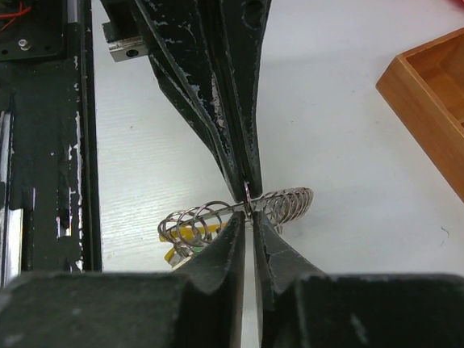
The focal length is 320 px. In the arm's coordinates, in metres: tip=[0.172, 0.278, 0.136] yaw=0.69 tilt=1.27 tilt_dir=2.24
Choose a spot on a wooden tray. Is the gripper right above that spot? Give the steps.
Wooden tray: pixel (449, 93)
Going straight down, the gripper lands at: (237, 256)
Gap right in the picture: about 0.232 m
Gap up in the picture: about 0.181 m
Picture right, in the arm's axes = (cos(yaw), sin(yaw)) = (cos(0.69), sin(0.69)) = (0.771, 0.637)
Picture up, in the arm's axes = (-sin(yaw), cos(yaw)) = (-0.637, 0.771)
Move = gap right * picture right + gap up * picture up = 0.232 * (0.771, 0.637) + 0.181 * (-0.637, 0.771) = (0.064, 0.287) m
Goal = tip + move = (0.172, 0.278) + (0.064, 0.287) = (0.236, 0.565) m
Length of the move = sqrt(0.064^2 + 0.287^2) = 0.294 m
Lined up (within 0.02 m)? 0.294 >= 0.02, so no
